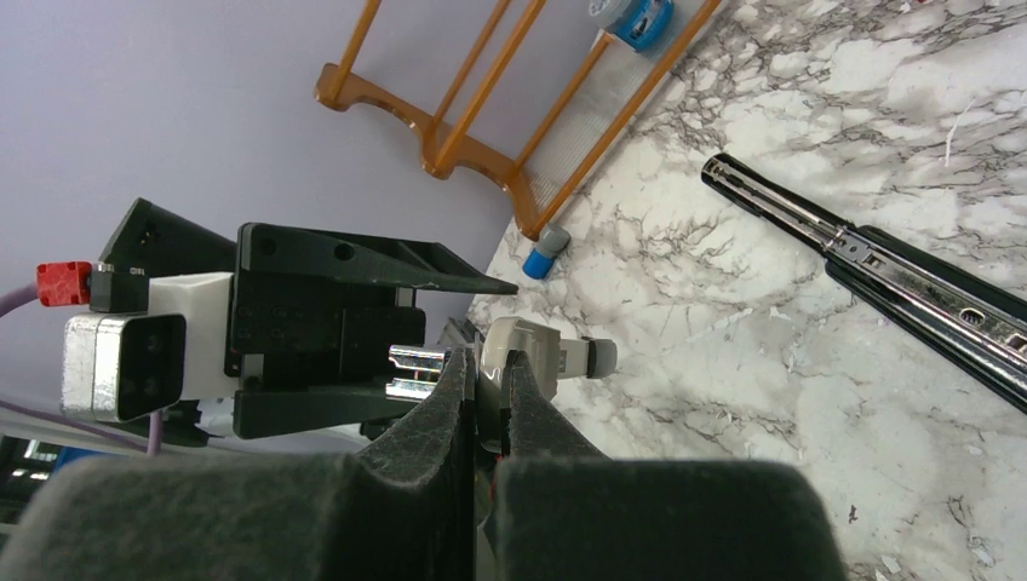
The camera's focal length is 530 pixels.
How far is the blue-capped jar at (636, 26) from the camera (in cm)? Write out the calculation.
True size ≈ 7.1 cm
Endpoints: (600, 26), (666, 26)
Apparent size = 666 − 600 = 66 px
Depth = focal length × true size / apparent size = 530 × 7.1 / 66 = 57.0 cm
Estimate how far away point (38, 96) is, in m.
0.585
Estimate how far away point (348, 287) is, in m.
0.265
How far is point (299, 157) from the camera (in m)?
0.695
